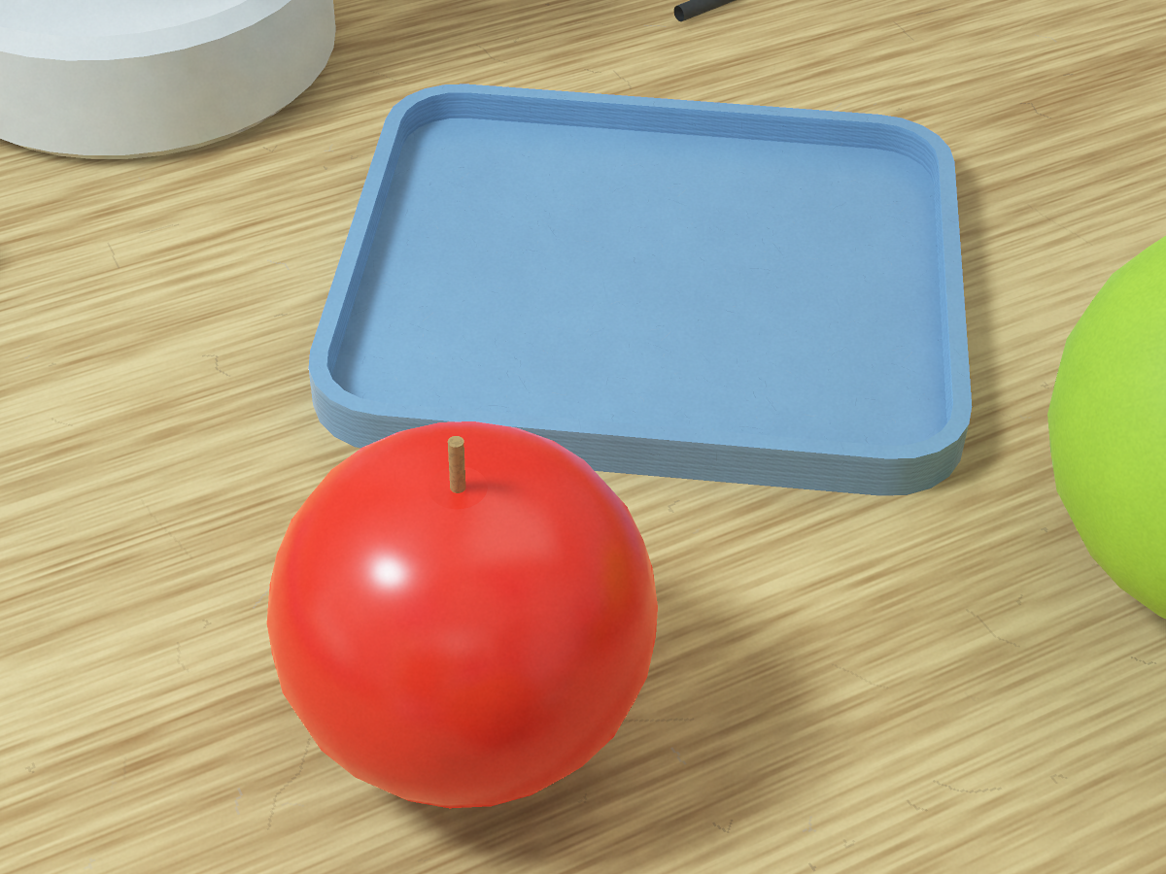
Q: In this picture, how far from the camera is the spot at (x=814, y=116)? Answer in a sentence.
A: I'd estimate 0.444 m.
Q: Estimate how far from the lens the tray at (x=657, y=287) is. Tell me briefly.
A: Maybe 0.408 m.
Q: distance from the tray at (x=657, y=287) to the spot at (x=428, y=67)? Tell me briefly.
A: Roughly 0.111 m.
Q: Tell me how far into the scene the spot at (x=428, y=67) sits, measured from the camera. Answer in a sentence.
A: That's 0.476 m.
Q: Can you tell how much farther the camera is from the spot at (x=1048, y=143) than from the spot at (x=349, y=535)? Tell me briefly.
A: Just about 0.176 m.
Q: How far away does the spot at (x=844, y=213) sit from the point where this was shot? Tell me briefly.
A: About 0.429 m from the camera.
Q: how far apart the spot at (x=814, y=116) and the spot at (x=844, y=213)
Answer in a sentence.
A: That's roughly 0.031 m.
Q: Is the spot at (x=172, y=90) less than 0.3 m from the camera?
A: No
